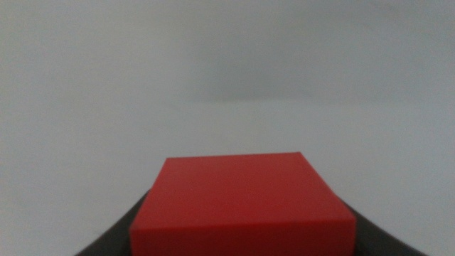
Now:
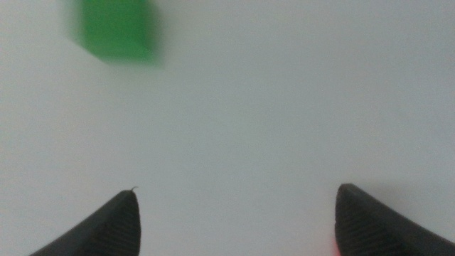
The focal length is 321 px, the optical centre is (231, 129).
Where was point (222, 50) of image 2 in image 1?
out of view
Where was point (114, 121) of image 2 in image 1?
out of view
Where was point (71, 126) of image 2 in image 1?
out of view
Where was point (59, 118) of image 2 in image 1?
out of view
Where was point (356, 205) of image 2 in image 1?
on the gripper
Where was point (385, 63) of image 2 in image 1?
out of view
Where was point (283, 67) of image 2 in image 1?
out of view
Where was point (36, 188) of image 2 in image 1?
out of view
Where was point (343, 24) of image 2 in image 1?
out of view
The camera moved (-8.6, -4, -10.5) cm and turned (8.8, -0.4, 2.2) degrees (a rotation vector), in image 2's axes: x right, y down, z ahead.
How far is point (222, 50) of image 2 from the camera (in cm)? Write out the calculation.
In image 1: out of view, so can't triangulate
Depth ≈ 30.0 cm
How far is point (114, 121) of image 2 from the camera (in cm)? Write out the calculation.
In image 1: out of view, so can't triangulate
Depth ≈ 29.3 cm
